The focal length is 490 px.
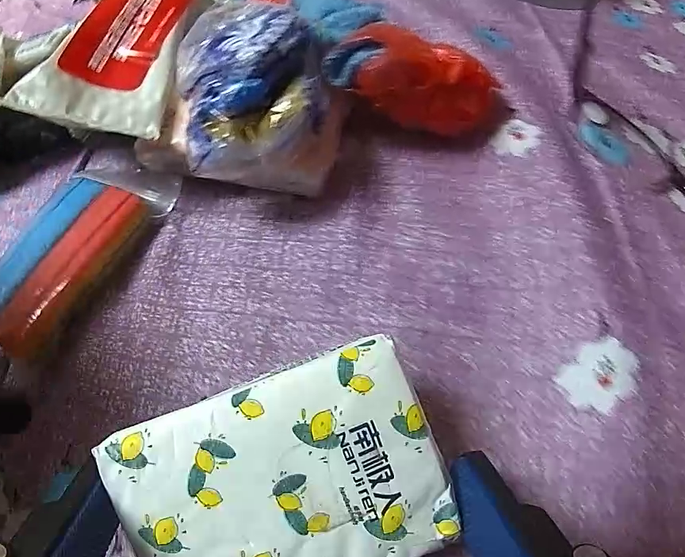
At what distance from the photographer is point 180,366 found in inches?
6.26

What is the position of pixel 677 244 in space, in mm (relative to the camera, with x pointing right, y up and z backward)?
(135, 17, -162)

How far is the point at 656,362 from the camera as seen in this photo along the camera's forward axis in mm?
138

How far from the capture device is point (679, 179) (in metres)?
0.18

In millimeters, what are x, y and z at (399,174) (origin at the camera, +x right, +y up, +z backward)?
(23, 42, -191)

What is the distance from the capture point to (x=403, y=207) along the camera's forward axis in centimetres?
18.3

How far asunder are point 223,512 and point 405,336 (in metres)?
0.08

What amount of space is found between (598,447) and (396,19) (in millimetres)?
231

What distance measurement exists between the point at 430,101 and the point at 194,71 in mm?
88

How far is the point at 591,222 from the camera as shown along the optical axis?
0.17 metres

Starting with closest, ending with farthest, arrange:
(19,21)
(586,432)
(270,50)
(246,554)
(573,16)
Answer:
(246,554) < (586,432) < (270,50) < (573,16) < (19,21)

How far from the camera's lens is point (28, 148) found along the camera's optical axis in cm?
22.4

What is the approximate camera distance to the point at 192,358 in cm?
16.0

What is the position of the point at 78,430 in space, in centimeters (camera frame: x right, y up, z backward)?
(-9.4, -5.3, -14.9)

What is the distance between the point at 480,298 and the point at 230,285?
0.289 ft

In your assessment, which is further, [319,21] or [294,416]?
[319,21]

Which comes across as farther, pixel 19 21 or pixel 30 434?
pixel 19 21

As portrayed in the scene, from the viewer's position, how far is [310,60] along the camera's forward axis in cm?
16.6

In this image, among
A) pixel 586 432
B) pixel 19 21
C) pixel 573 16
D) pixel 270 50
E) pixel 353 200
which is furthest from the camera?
pixel 19 21

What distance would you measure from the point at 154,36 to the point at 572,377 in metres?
0.21

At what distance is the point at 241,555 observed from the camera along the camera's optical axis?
9.1 cm

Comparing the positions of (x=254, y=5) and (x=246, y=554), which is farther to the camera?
(x=254, y=5)

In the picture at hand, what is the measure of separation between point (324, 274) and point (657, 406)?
0.406 ft
